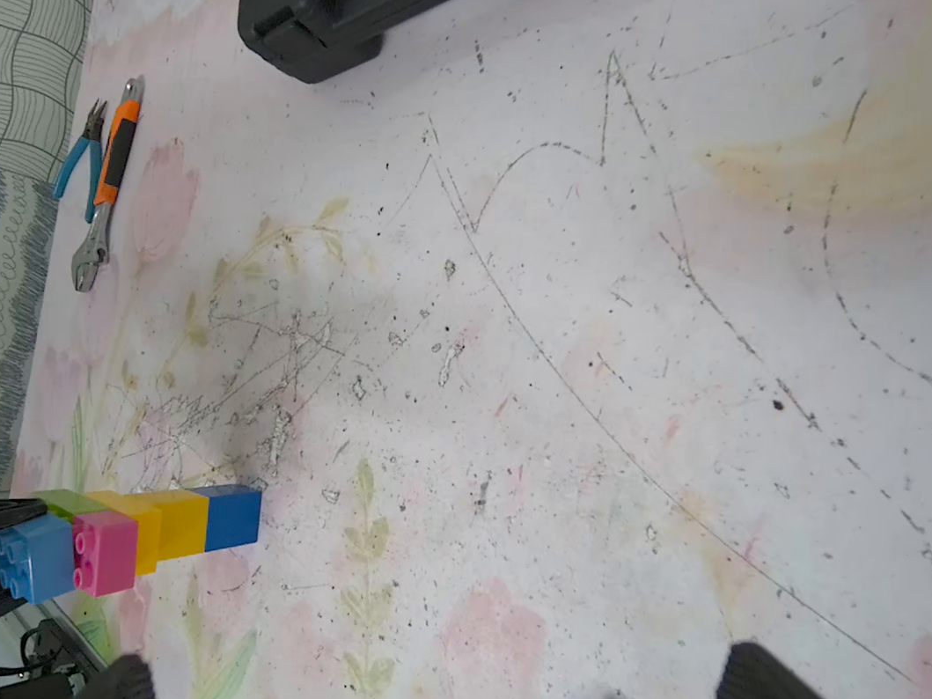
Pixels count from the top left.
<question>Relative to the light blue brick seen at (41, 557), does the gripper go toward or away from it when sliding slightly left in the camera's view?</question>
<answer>toward</answer>
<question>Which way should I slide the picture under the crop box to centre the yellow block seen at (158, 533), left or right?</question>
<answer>right</answer>
